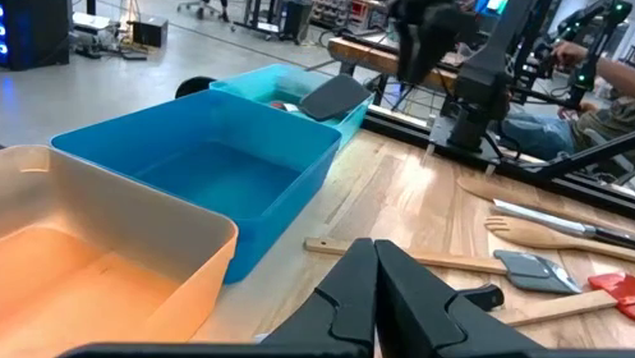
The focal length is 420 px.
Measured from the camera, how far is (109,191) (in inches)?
11.77

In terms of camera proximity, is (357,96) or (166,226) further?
(357,96)

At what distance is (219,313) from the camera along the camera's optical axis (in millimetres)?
298

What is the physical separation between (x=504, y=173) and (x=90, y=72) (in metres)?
3.459

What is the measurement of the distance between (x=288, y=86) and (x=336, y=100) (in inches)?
4.57

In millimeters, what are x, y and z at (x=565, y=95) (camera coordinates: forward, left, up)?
(1606, -985, 333)

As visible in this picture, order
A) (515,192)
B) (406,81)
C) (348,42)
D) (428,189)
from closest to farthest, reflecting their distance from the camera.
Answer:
(406,81)
(428,189)
(515,192)
(348,42)

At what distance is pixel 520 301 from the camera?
0.390m

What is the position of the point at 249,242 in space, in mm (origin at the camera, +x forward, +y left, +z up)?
(310, 50, -47)

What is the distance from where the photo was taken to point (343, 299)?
0.234 ft

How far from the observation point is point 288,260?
1.221ft

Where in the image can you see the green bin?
(258, 85)

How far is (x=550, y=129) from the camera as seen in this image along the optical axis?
5.123ft

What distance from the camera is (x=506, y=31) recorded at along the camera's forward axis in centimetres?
64.3

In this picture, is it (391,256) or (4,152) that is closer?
(391,256)

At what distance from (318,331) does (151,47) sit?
14.950 ft

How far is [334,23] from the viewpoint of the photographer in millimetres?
4740

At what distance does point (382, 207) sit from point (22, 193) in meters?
0.354
